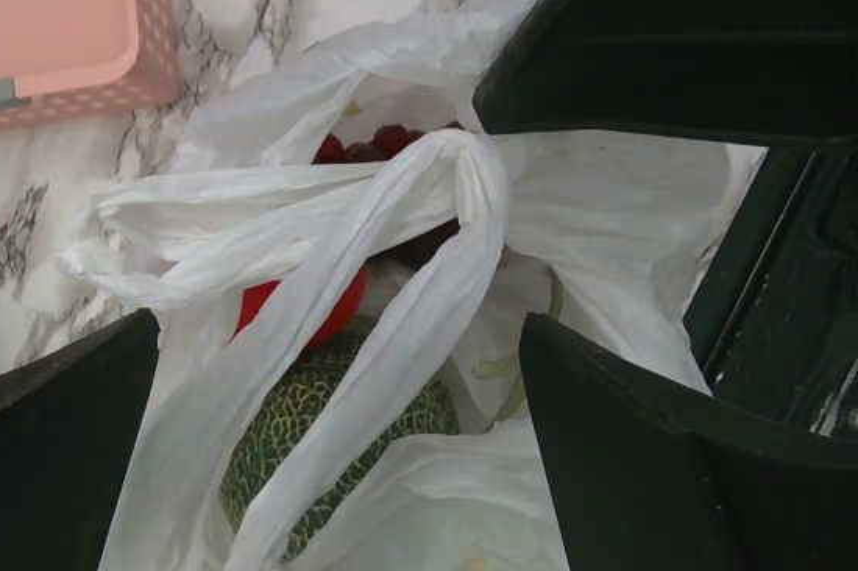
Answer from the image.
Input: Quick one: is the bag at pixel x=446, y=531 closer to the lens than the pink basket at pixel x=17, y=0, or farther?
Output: closer
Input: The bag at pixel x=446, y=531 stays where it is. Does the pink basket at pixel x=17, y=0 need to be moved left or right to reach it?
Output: right
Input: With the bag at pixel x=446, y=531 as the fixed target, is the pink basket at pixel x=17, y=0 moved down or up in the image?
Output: down
